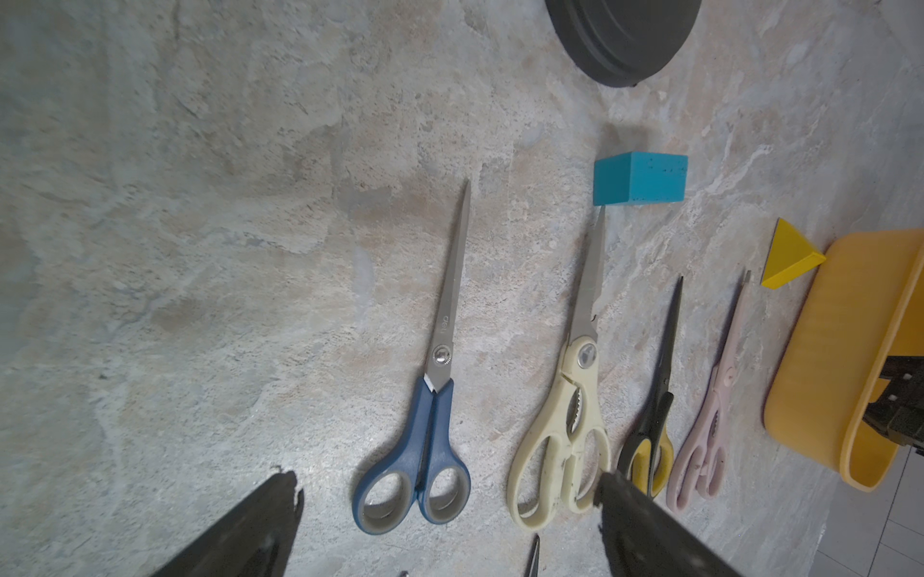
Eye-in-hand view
### To carry something from the small yellow block at x=794, y=257 over to the broad bright blade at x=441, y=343, which direction in the camera image does the arm travel, right or left?
left

### In which direction, leftward or rightward from the camera, would a sideways sweep of the dark blue scissors bring it into contact with the small yellow block at x=794, y=257?
rightward

### If a fog effect that thickens with distance were added to this image, which of the teal block at x=633, y=177 or the small yellow block at x=794, y=257 would look more washed out?
the small yellow block

### Imagine showing someone this image flipped left-to-right; which object would they see farther left, the teal block at x=633, y=177 or the dark blue scissors?
the teal block

### Seen from in front of a backlit sign showing this photo, does the broad bright blade appear to the right or left of the teal block at x=633, y=177?
left

### If this photo were flipped upside down, would the teal block at x=633, y=177 appear above the dark blue scissors?
no

